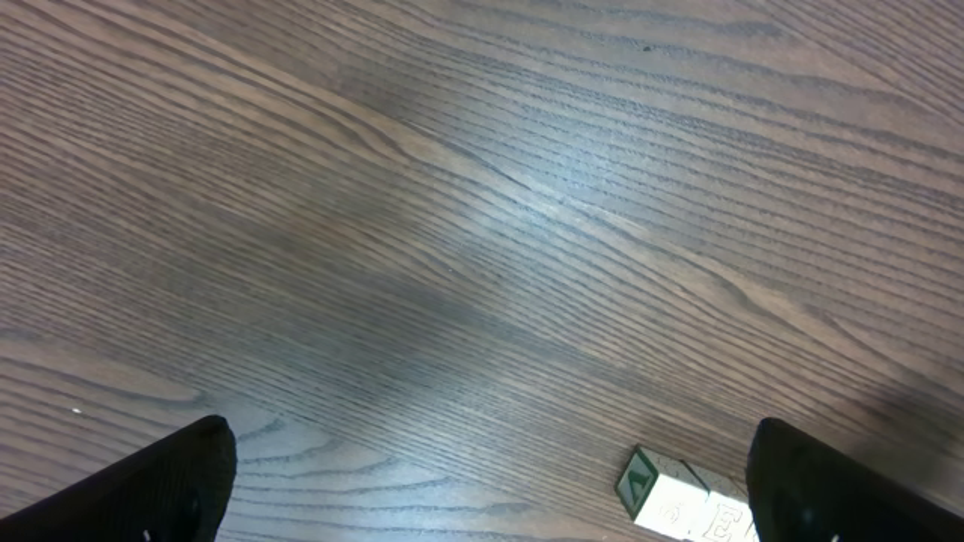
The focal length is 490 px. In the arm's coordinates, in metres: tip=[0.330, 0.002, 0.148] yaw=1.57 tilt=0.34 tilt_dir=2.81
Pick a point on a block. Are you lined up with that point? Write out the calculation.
Block: pixel (660, 491)
Where the gripper would land: (447, 296)
Gap right in the image ≈ 0.106 m
Gap up in the image ≈ -0.095 m
Image right, in the arm's axes = (cos(yaw), sin(yaw)) = (cos(1.57), sin(1.57)) = (0.001, 1.000)
Image up, in the arm's axes = (-sin(yaw), cos(yaw)) = (-1.000, 0.001)
Move = gap right × image right + gap up × image up = 0.106 × (0.001, 1.000) + (-0.095) × (-1.000, 0.001) = (0.095, 0.106) m
Goal = tip + move = (0.330, 0.002) + (0.095, 0.106) = (0.425, 0.108) m
Length of the move = √(0.095² + 0.106²) = 0.142 m
Lined up (within 0.02 m)? 0.142 ≥ 0.02, so no
